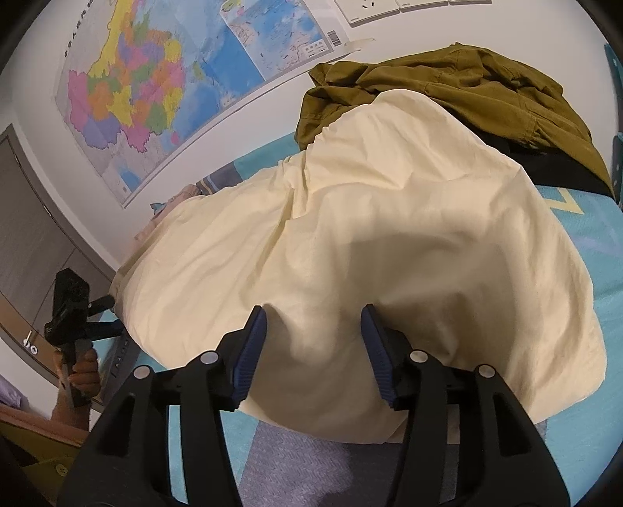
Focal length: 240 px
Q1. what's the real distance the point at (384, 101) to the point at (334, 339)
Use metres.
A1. 0.198

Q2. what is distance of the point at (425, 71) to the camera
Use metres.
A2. 0.185

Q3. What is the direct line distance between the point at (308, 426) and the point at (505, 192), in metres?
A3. 0.152

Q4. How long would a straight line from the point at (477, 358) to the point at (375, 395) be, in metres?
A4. 0.049

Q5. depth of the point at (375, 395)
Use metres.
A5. 0.091

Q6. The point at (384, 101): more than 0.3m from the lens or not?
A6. Nope

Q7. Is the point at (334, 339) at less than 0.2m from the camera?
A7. Yep

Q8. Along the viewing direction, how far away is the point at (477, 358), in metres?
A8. 0.080

